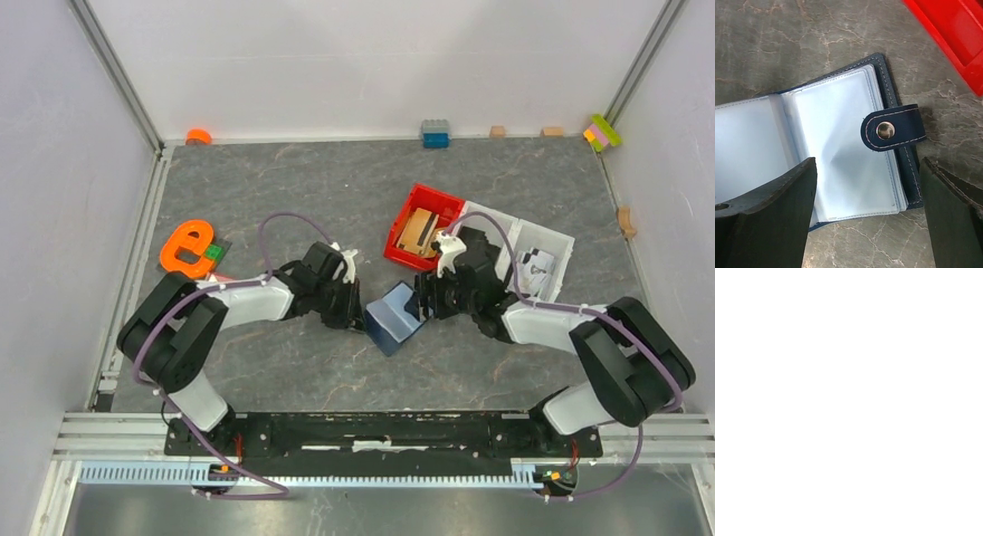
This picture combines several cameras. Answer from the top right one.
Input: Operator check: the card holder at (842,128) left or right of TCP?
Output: From the hand's current position, the card holder at (842,128) is to the left.
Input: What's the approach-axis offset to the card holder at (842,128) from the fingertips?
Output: For the fingertips to be even with the card holder at (842,128), the arm must advance 2.3 centimetres.
